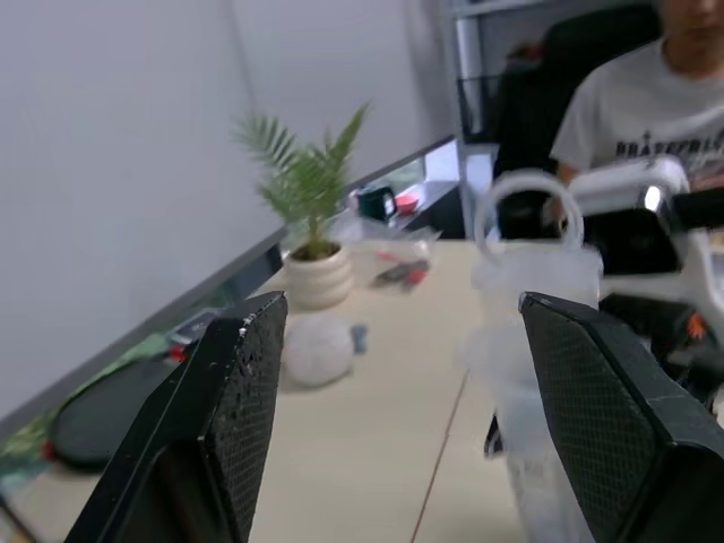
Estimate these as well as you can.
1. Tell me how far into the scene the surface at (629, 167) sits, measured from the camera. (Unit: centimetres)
I'd say 17.9 centimetres.
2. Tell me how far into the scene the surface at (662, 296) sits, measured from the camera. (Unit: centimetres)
I'd say 19.1 centimetres.
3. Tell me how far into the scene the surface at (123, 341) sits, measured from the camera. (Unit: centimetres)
I'd say 67.4 centimetres.
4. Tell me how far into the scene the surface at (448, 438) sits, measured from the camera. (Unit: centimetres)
I'd say 39.8 centimetres.
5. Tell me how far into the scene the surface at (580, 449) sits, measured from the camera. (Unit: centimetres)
I'd say 7.6 centimetres.
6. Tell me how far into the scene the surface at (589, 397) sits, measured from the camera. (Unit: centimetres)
I'd say 7.3 centimetres.
